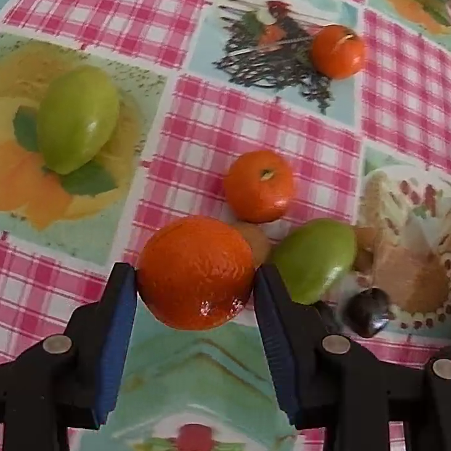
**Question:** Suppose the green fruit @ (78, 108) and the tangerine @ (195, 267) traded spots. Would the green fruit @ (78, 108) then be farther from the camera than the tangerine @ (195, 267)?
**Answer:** No

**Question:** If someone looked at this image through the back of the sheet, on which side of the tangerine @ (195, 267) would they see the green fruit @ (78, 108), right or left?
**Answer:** Right

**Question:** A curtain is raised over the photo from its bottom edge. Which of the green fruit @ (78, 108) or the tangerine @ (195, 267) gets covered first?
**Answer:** The tangerine

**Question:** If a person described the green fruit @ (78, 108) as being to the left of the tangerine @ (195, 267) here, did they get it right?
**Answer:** Yes

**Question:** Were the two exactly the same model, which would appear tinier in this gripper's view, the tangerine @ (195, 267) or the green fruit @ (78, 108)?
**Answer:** The green fruit

